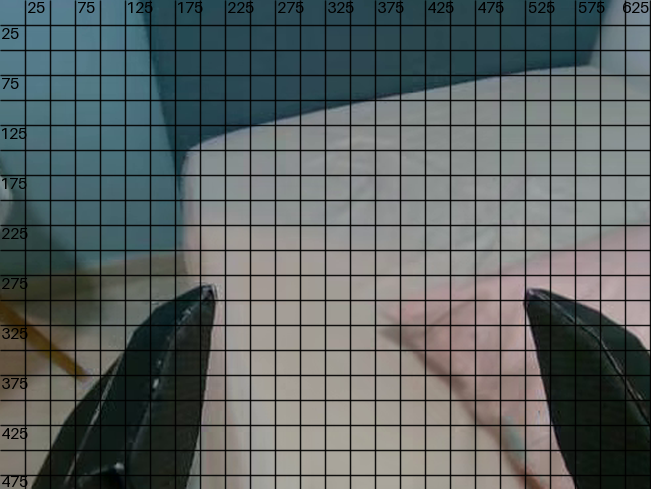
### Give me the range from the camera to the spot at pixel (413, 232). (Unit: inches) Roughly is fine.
29 inches.

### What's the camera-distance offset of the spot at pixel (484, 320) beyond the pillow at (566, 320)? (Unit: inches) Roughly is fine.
14 inches.

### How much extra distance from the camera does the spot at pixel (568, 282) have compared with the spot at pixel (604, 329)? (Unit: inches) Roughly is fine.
13 inches.

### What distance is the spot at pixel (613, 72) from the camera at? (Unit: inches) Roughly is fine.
40 inches.

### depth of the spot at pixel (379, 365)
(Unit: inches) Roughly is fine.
22 inches.

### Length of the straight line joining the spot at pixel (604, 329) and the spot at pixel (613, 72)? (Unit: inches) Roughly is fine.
44 inches.

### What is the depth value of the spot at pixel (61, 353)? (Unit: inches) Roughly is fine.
42 inches.

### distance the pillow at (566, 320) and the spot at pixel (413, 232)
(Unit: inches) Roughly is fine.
25 inches.

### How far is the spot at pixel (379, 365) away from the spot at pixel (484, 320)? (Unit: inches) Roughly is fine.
6 inches.

